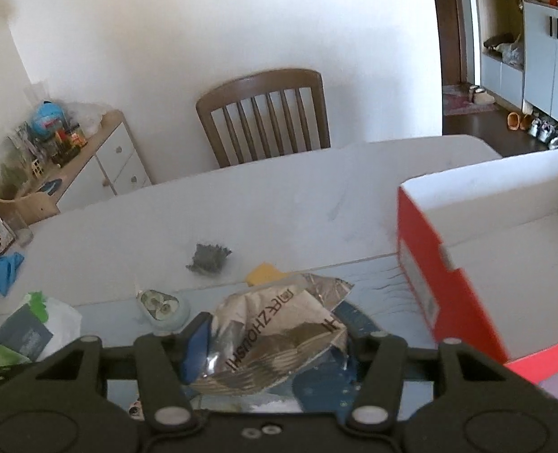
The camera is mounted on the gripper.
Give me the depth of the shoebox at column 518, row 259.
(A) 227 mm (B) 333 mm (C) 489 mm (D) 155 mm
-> B
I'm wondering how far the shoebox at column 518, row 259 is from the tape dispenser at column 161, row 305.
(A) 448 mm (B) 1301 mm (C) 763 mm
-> A
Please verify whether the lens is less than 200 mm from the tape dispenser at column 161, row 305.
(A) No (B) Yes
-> A
